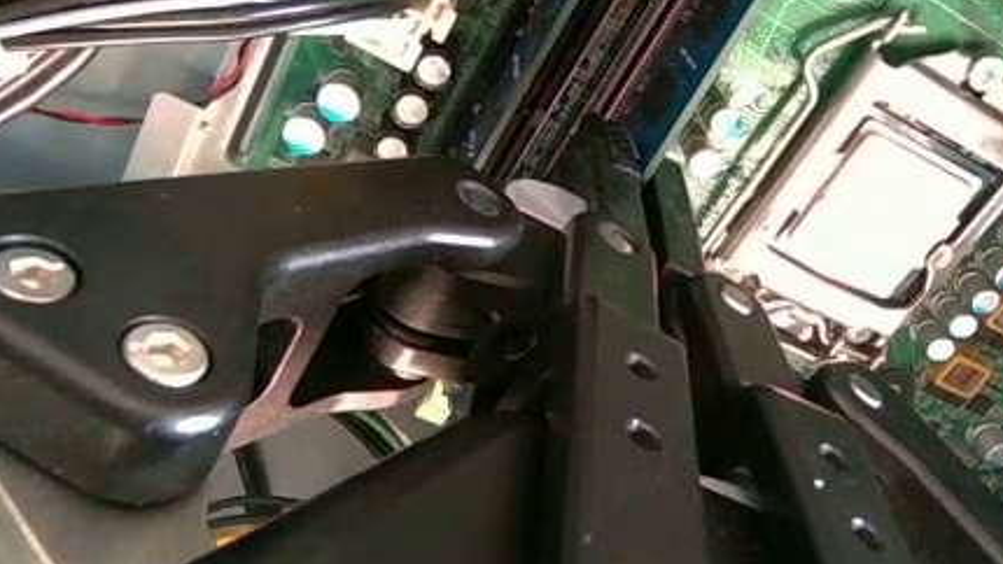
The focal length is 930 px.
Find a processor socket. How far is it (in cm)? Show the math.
Location: (882, 194)
Opposite edges: (794, 302), (967, 91)
Span in the image = sqrt((967 - 794)^2 + (302 - 91)^2) = 273 px
Physical span ≈ 5.5 cm
Distance = focal length * physical span / span in the image = 930 * 5.5 / 273 = 18.7 cm
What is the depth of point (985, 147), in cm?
18.4
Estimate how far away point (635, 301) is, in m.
0.116
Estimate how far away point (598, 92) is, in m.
0.174
